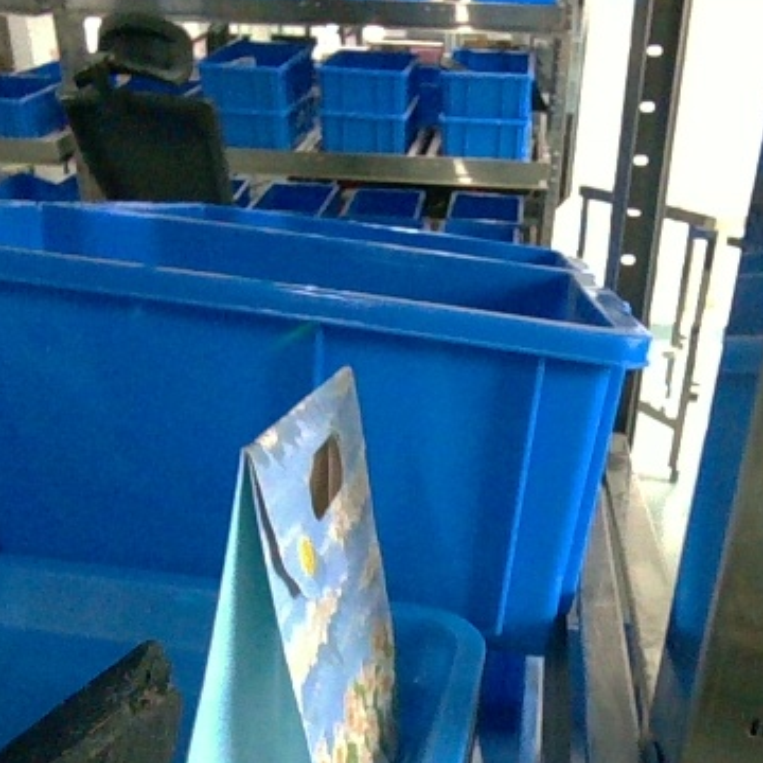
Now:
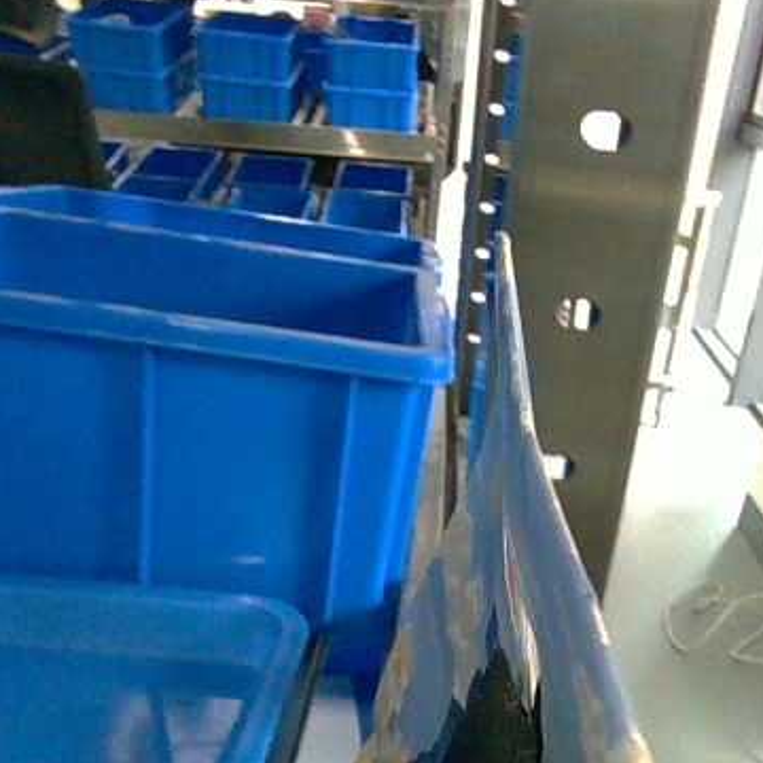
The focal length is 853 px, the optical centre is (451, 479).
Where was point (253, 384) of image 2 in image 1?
[430, 368]
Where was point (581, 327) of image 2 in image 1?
moved
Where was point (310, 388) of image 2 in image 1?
[491, 372]
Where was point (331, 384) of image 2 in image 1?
[514, 368]
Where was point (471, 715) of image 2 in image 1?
on the gripper
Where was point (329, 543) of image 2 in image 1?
[503, 547]
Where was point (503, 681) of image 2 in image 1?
on the gripper
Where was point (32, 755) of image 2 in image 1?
out of view
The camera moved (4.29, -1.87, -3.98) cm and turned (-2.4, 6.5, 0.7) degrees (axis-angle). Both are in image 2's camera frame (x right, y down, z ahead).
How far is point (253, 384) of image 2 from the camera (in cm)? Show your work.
Match in image 1: (430, 368)
Lens distortion: small
Without the rotation = (430, 368) rotated by (2.4, -6.5, -0.7) degrees = (330, 331)
Disparity in x = 330 - 253 = 77 px
Pixels from centre = 330 - 451 = -121 px
Depth = (focal length * move right - pixels from centre * move ahead) / disparity = (853 * 4.29 - (-121) * (-3.98)) / 77 = (3659.37 - 481.58) / 77 = 3177.79 / 77 = 41.3 cm
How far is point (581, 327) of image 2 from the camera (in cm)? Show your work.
Match in image 1: it moved, so can't triangulate
Depth ≈ 25.0 cm
